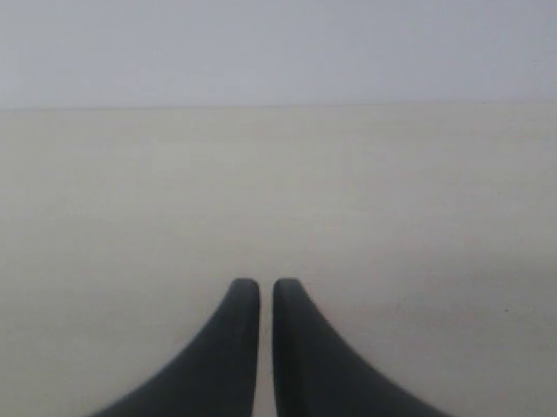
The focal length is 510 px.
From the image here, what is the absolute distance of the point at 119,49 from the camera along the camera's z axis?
65.2cm

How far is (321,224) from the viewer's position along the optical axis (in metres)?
0.462

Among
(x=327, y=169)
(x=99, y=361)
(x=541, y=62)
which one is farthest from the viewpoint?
(x=541, y=62)

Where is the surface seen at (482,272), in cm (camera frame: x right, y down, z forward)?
(15.6, 4.9, 40.1)

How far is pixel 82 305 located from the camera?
38.9 centimetres

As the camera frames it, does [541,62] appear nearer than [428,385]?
No

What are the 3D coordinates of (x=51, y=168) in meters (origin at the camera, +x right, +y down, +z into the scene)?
(-0.251, -0.044, 0.570)

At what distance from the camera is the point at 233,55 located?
650mm

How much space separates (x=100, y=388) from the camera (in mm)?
328

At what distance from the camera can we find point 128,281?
41.0 centimetres

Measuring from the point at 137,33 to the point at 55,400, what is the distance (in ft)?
1.524

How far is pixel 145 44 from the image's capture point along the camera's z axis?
0.646 metres

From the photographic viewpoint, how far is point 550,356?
33.4cm

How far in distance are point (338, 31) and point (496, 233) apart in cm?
32.1

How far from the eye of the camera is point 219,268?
0.418 meters

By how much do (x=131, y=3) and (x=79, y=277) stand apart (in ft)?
1.194

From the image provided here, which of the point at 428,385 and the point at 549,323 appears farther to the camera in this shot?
the point at 549,323

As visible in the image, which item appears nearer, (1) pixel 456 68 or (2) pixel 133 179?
(2) pixel 133 179

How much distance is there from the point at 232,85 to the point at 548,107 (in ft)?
1.309

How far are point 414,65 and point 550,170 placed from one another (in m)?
0.215

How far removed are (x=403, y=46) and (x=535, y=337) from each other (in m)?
0.404

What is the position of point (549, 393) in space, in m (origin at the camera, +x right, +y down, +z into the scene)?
(0.160, 0.109, 0.312)

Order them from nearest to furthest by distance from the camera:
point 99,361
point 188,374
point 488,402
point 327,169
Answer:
point 188,374 → point 488,402 → point 99,361 → point 327,169
